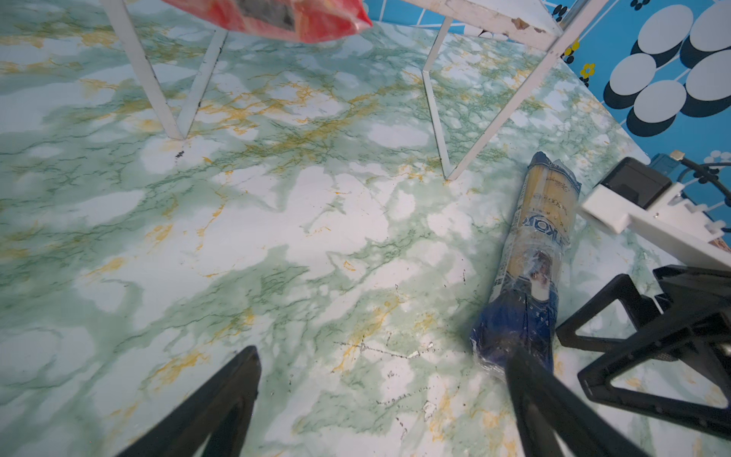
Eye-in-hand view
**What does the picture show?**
A green-and-white marbled surface with a long blue and gold packet lying on it, a white metal-legged rack with a red package above, a blue patterned backdrop, and black and white robot gripper parts in view.

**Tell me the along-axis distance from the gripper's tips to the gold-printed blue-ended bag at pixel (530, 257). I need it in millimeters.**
144 millimetres.

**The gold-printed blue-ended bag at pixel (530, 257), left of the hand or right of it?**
Right.

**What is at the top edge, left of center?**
Part of a shiny red package

